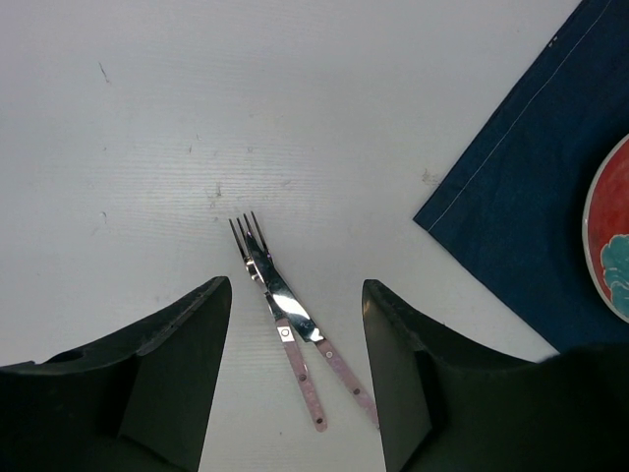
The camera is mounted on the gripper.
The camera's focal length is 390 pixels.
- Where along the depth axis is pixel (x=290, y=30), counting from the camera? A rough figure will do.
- 328mm
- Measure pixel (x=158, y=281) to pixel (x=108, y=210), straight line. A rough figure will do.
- 72mm
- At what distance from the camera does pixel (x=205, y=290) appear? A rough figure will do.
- 127mm
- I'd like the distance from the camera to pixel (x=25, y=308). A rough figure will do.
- 313mm
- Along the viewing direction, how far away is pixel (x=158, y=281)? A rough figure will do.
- 328mm
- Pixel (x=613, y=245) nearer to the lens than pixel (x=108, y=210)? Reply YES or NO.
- NO
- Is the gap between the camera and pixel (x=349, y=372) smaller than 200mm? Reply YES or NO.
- NO
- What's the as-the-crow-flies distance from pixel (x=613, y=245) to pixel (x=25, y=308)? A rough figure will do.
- 543mm
